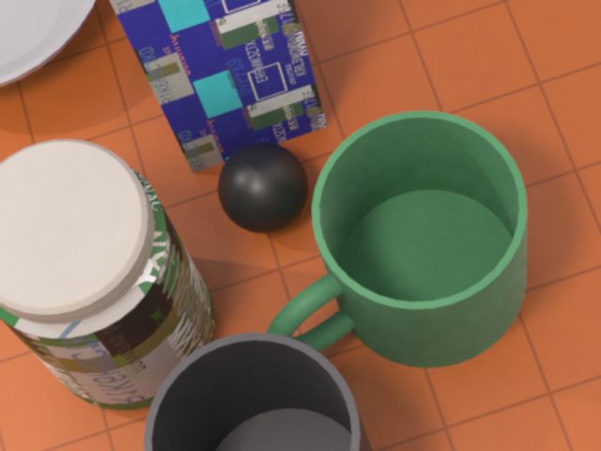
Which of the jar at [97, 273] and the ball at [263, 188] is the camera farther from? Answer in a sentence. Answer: Between the jar at [97, 273] and the ball at [263, 188], the more distant from the lens is the ball.
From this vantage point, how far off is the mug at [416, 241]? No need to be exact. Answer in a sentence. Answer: The range from the camera to the mug at [416, 241] is 68 centimeters.
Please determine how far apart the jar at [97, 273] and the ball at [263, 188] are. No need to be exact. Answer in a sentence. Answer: The distance separating the jar at [97, 273] and the ball at [263, 188] is roughly 12 centimeters.
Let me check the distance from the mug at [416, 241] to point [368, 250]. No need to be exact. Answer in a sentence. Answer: Going straight from the mug at [416, 241] to point [368, 250] covers 2 centimeters.
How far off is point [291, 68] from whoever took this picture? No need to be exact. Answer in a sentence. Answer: The depth of point [291, 68] is 65 centimeters.
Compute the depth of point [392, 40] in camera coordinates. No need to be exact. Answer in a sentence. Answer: The camera's distance to point [392, 40] comes out to 72 centimeters.
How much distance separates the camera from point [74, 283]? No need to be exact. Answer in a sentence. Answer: In camera coordinates, point [74, 283] has a depth of 56 centimeters.
